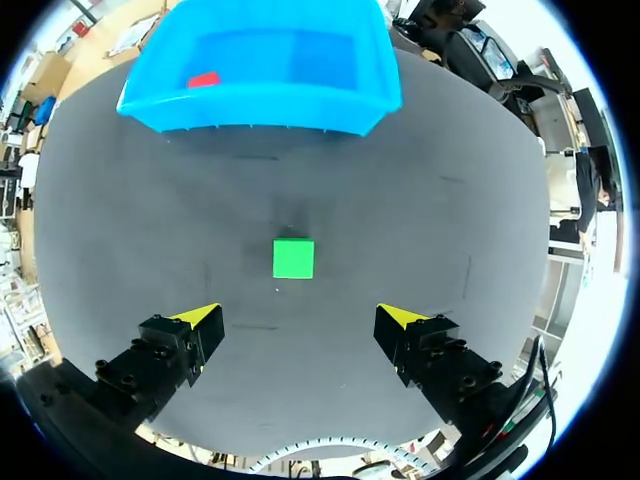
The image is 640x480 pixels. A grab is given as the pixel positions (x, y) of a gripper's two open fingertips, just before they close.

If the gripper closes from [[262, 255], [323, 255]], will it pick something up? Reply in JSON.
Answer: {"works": true}

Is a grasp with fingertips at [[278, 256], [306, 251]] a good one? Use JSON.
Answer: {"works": false, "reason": "too_narrow"}

